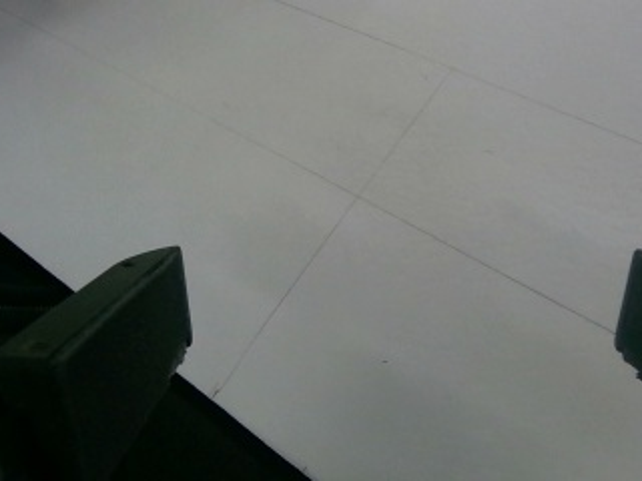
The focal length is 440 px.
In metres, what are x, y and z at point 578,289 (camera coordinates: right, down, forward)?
(0.107, 0.020, 0.172)

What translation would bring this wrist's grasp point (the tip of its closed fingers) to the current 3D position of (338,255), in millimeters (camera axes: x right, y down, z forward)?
(-11, -2, 86)

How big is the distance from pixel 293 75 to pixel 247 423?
7.13 inches

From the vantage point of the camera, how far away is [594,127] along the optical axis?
7.90 inches

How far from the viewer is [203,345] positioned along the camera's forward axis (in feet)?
0.630

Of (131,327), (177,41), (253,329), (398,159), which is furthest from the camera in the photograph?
(177,41)

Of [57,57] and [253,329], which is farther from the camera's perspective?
[57,57]

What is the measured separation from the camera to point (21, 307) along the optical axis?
212 mm

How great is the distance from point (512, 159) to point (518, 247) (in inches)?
1.81

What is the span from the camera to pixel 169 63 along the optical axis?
0.267 metres

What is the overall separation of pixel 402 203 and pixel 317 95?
3.20 inches

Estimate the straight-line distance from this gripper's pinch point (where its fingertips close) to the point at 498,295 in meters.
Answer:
0.088

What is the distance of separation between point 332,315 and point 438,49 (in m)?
0.159

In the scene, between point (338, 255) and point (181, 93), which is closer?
point (338, 255)

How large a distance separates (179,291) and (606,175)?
192 millimetres

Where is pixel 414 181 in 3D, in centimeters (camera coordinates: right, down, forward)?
(4.5, -2.8, 20.6)

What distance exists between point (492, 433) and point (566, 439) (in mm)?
27

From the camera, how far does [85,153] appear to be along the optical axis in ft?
0.816

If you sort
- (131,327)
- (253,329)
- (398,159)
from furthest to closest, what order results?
(398,159) > (253,329) > (131,327)

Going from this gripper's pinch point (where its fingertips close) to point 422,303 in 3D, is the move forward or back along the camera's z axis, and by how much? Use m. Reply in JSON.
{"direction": "forward", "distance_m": 0.071}

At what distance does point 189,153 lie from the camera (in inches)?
9.30

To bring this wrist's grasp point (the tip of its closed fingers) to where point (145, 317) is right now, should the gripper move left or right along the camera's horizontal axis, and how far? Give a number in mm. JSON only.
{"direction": "left", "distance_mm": 50}

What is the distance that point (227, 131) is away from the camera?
0.781ft

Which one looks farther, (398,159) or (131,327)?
(398,159)

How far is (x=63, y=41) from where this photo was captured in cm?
29.1

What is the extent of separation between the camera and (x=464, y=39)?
23.7cm

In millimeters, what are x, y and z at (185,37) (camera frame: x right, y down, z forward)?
(-82, -125, 274)
